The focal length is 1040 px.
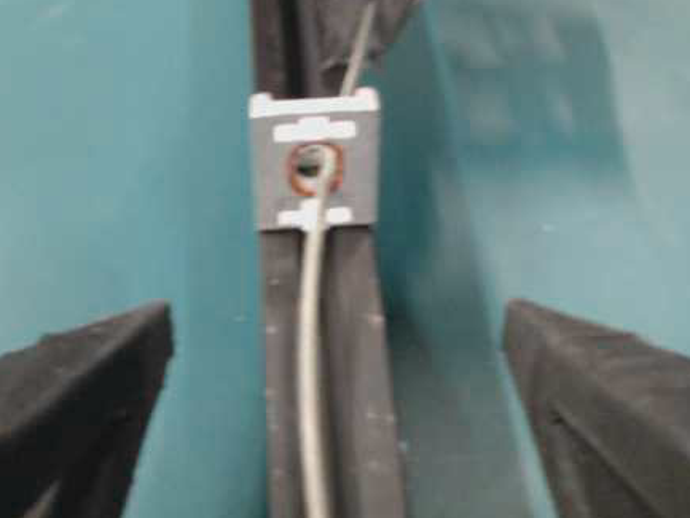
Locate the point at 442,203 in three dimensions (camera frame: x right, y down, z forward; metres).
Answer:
(0.022, -0.012, 0.233)

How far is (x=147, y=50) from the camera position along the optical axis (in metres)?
0.260

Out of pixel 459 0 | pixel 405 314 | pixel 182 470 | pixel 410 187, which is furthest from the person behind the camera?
pixel 459 0

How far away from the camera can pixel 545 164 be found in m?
0.242

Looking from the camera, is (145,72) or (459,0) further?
(459,0)

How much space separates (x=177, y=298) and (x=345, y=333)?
0.194ft

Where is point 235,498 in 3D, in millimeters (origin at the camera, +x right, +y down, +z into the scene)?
(-20, 43, 184)

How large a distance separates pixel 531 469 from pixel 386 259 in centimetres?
5.5

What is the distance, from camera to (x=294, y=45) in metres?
0.208

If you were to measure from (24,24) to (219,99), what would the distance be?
58 mm

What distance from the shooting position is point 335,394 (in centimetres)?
15.9

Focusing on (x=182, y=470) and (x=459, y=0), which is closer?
(x=182, y=470)

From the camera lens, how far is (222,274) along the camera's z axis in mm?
216

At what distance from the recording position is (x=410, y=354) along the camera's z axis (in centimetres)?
20.6

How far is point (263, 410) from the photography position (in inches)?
7.71

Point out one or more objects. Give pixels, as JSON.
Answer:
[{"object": "wire", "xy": [313, 416]}]

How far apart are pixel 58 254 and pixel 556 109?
0.123 m

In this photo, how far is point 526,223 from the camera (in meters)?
0.230
